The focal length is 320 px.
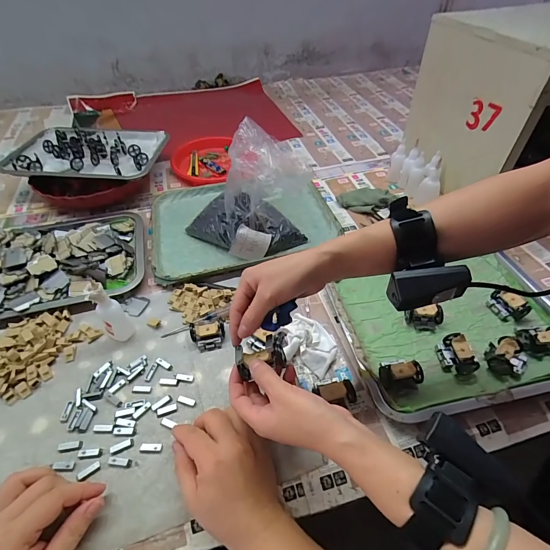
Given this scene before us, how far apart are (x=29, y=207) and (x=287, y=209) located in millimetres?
557

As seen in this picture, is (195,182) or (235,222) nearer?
(235,222)

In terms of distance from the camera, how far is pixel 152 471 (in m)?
0.35

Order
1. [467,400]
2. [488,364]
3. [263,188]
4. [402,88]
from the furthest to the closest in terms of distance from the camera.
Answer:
[402,88], [263,188], [488,364], [467,400]

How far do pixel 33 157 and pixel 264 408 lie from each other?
2.425 ft

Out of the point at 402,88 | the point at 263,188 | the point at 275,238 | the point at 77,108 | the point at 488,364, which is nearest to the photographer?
the point at 488,364

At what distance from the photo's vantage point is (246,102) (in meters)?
1.20

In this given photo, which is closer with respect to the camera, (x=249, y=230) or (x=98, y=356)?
(x=98, y=356)

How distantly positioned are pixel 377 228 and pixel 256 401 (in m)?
0.21

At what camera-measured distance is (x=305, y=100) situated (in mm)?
1146

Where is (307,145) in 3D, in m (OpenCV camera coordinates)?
(0.090, -0.363, 0.905)

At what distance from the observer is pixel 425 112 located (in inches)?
31.05

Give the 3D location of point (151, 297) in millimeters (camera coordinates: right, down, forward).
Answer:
(-201, 37, 527)

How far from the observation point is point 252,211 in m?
0.54

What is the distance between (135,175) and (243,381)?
0.52 meters

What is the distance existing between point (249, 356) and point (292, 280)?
9.8 centimetres

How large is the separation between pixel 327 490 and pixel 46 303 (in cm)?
47.4

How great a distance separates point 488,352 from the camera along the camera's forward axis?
433 mm

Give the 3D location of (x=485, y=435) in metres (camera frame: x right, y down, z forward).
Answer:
(0.243, 0.185, 0.373)

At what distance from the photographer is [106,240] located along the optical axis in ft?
1.89

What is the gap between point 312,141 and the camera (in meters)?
0.92

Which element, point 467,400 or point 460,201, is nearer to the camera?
point 460,201

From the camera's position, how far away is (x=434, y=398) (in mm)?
392
